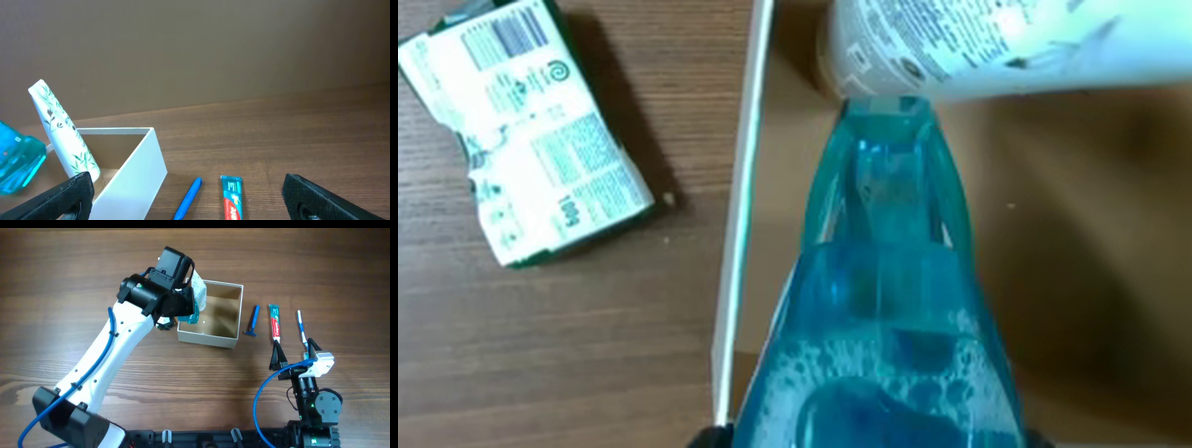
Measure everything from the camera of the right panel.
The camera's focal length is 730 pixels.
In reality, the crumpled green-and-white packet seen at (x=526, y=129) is 1.8 in wide.
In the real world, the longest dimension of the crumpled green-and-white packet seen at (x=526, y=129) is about 3.5 in.
